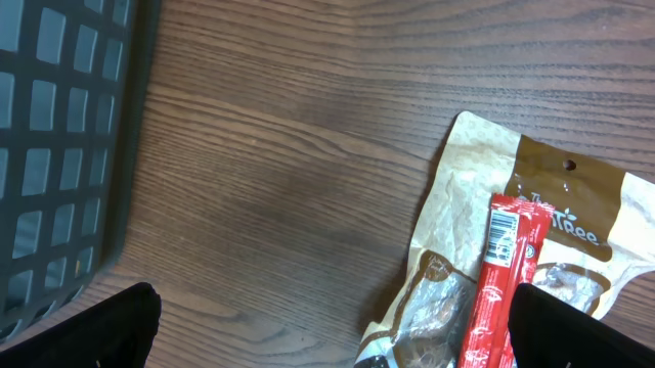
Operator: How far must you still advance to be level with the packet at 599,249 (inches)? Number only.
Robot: 3.8
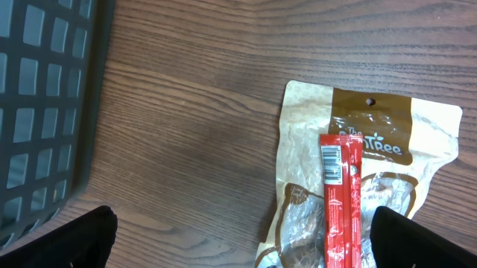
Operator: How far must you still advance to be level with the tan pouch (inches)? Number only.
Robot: 4.8
